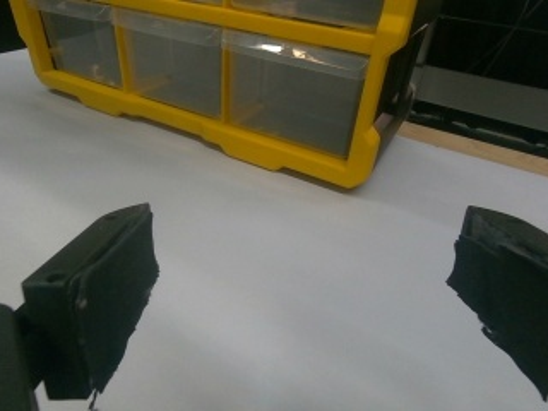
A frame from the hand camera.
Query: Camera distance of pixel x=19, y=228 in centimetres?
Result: Estimated at 24.1 cm.
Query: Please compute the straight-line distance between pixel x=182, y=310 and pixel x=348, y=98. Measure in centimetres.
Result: I'd say 18.2 cm.
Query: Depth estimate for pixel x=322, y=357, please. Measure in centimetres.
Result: 18.5 cm or so.
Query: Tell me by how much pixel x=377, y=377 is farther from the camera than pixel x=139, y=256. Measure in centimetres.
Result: It's 9.3 cm farther away.
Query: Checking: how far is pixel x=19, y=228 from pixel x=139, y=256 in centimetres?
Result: Somewhere around 20.8 cm.
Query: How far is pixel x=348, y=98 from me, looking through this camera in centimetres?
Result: The depth is 26.9 cm.
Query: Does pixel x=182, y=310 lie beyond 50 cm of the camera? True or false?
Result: false
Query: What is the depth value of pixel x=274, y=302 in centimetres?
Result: I'd estimate 21.1 cm.
